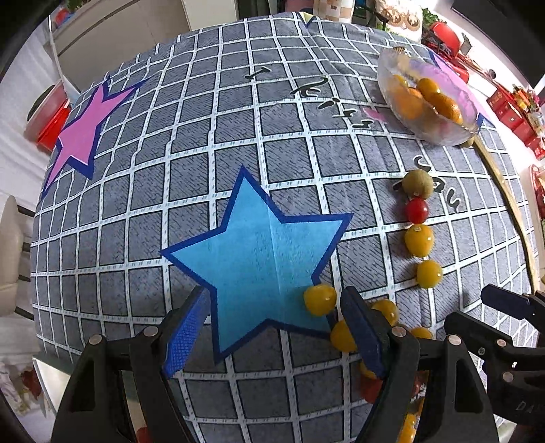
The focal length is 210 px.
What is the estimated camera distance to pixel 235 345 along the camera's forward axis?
0.122 metres

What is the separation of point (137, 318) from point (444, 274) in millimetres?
245

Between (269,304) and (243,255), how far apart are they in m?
0.036

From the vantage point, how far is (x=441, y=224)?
137 millimetres

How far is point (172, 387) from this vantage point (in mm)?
112

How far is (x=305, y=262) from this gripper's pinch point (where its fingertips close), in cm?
2.5

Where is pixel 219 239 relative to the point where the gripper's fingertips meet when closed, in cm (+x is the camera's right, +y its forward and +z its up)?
(-3.7, 0.8, 3.0)

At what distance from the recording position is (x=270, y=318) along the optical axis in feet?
0.413

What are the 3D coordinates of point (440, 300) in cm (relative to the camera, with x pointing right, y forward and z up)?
(13.3, 12.3, -5.5)

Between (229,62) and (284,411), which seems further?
(229,62)

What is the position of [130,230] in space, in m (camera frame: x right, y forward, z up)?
(-0.117, 0.142, 0.001)

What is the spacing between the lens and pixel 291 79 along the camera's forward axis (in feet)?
0.575

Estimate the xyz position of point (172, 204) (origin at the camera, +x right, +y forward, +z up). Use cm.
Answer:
(-7.8, 14.6, 2.1)

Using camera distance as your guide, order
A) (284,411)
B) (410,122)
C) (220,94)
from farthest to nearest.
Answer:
(220,94) → (410,122) → (284,411)

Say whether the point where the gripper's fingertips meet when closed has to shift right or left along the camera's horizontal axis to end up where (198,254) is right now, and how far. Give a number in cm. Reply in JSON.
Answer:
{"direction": "left", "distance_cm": 5.2}

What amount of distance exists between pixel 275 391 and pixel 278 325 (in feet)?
0.164

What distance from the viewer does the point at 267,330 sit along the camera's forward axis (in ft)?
0.407

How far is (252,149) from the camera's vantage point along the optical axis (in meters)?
0.154

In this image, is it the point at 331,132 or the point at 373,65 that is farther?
the point at 373,65

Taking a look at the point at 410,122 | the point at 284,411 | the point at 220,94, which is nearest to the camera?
the point at 284,411

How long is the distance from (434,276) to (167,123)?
261 mm

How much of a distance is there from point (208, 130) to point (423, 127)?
0.633ft

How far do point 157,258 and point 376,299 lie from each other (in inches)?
6.22

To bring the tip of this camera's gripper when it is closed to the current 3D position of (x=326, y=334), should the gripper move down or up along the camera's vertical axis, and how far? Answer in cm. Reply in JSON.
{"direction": "down", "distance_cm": 3.2}

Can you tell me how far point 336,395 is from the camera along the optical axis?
11.0cm

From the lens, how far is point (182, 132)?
163 millimetres
